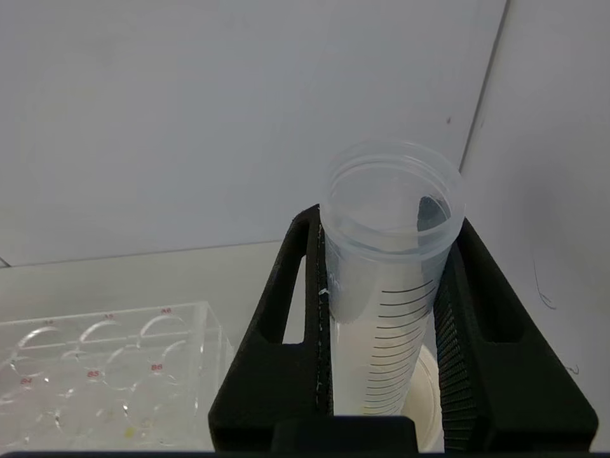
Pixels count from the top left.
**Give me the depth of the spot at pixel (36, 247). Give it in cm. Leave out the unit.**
37.4

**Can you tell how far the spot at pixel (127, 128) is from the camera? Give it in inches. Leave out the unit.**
11.1

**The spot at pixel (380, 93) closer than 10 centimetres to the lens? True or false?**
false

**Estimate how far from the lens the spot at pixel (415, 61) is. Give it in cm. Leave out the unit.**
25.4

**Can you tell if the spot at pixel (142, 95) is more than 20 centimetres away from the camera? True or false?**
true

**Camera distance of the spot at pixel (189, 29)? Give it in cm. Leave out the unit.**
23.5

